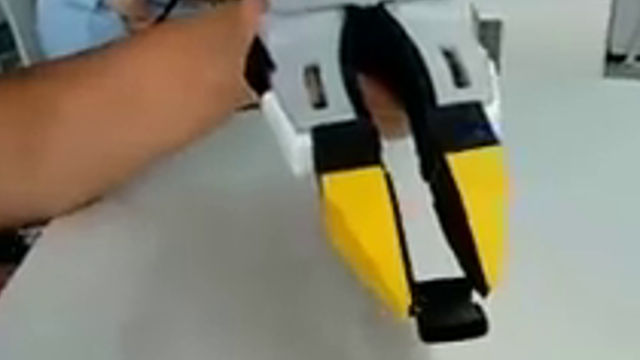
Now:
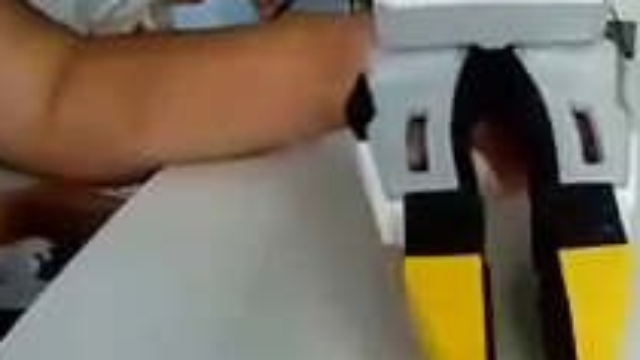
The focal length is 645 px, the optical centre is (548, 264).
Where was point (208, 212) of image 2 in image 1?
[92, 273]
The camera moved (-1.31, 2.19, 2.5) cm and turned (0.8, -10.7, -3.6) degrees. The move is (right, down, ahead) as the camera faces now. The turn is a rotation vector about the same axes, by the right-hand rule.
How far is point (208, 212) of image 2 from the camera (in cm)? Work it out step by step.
Match in image 1: (92, 273)
Lens distortion: too large to triangulate
Depth by eye: about 28.5 cm
